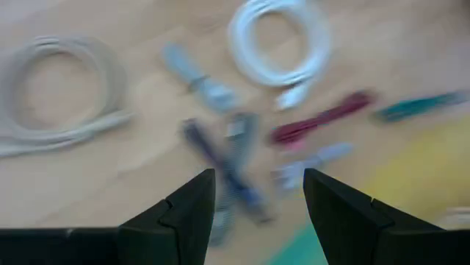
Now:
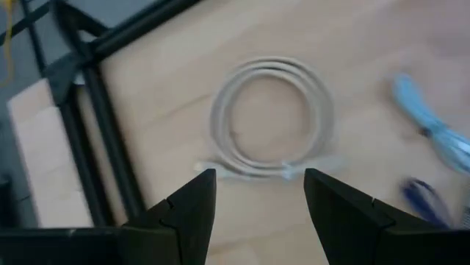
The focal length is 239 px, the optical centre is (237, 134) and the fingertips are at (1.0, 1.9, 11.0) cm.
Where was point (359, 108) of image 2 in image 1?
[142, 75]
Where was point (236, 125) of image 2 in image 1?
[30, 100]
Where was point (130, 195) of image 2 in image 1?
out of view
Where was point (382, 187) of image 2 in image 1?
[170, 132]
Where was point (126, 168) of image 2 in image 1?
out of view
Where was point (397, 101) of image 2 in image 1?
[170, 68]
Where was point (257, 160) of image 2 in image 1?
[57, 127]
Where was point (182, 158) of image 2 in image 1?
out of view
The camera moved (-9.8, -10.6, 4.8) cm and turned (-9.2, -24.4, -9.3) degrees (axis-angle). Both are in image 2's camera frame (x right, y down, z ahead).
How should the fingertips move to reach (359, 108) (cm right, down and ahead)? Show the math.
Match in image 1: (142, 75)
Lens distortion: small
Corrected for the turn = (142, 75) rotated by (9.2, 24.4, 9.3) degrees = (260, 31)
Disparity in x = 260 - 359 = -99 px
Pixels from centre = 260 - 237 = 23 px
Depth = (focal length * move right - pixels from centre * move ahead) / disparity = (239 * (-9.8) - 23 * 4.8) / (-99) = (-2342.2 - 110.4) / (-99) = -2452.6 / (-99) = 24.8 cm
Right of the camera ~ 12.9 cm
Down from the camera ~ -2.8 cm
Offset = (right, down, depth) - fingertips = (12.9, -2.8, 24.8) - (1.0, 1.9, 11.0) = (11.9, -4.7, 13.8) cm
Between the fingers? no
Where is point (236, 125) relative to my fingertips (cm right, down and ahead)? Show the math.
Match in image 1: (30, 100)
Lens distortion: small
Corrected for the turn = (30, 100) rotated by (9.2, 24.4, 9.3) degrees = (170, 51)
Disparity in y = 51 - 125 = -74 px
Pixels from centre = 51 - 134 = -83 px
Depth = (focal length * move down - pixels from centre * move ahead) / disparity = (239 * (-10.6) - (-83) * 4.8) / (-74) = (-2533.4 - (-398.4)) / (-74) = -2135 / (-74) = 28.9 cm
Right of the camera = (x - centre x) * depth / focal length = (236 - 237) * 28.9 / 239 = -0.1 cm
Down from the camera = (y - centre y) * depth / focal length = (125 - 134) * 28.9 / 239 = -1.1 cm
Offset = (right, down, depth) - fingertips = (-0.1, -1.1, 28.9) - (1.0, 1.9, 11.0) = (-1.1, -3.0, 17.9) cm
Between the fingers? no
